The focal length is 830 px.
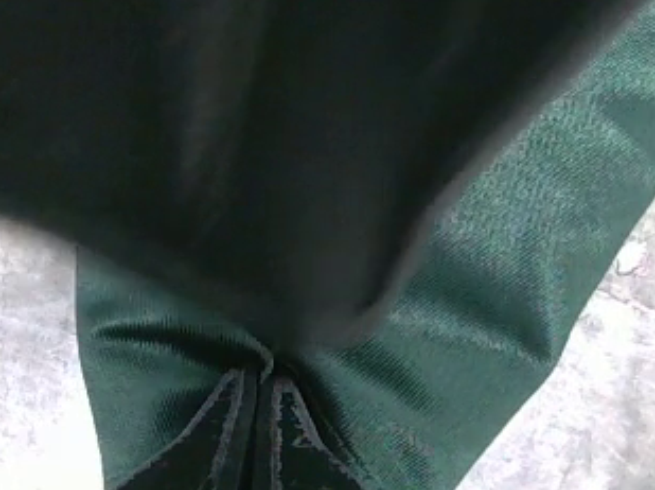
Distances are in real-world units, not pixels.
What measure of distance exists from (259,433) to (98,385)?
55 millimetres

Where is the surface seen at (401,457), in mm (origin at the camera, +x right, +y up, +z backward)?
(16, -45, -176)

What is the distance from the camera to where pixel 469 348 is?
0.565 ft

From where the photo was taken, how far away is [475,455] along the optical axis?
16.9cm

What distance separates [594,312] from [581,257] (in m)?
0.01

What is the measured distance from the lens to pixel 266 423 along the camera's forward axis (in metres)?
0.12

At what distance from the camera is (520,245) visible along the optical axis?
0.17 m

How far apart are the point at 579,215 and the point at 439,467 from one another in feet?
0.19

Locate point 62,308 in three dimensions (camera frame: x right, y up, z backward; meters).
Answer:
(-0.050, -0.012, -0.153)

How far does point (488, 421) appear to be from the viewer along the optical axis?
6.66 inches

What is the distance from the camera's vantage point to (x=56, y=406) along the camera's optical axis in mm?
156

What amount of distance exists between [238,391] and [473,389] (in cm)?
6.1

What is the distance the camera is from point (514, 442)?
16.1 cm

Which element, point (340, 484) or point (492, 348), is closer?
point (340, 484)

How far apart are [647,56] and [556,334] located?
55 millimetres

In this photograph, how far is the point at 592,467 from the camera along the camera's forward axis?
0.16 metres

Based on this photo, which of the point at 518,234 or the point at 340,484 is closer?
the point at 340,484

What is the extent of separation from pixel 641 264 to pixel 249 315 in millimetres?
75

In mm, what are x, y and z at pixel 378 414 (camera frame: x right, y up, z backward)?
(11, -36, -175)

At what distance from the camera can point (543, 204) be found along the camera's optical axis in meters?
0.17
